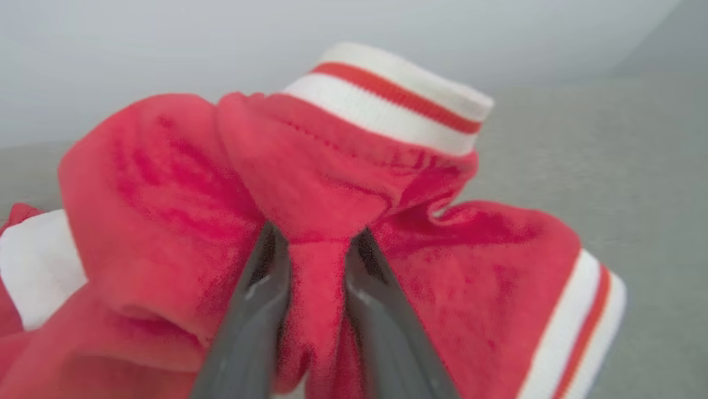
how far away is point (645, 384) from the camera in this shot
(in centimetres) Roughly 29.5 centimetres
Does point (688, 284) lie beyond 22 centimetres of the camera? Yes
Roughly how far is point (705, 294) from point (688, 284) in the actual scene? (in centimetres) Roughly 1.6 centimetres
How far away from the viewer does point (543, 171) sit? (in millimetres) Roughly 378 millimetres
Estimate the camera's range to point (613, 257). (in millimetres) Roughly 343 millimetres
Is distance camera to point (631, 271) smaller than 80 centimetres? Yes
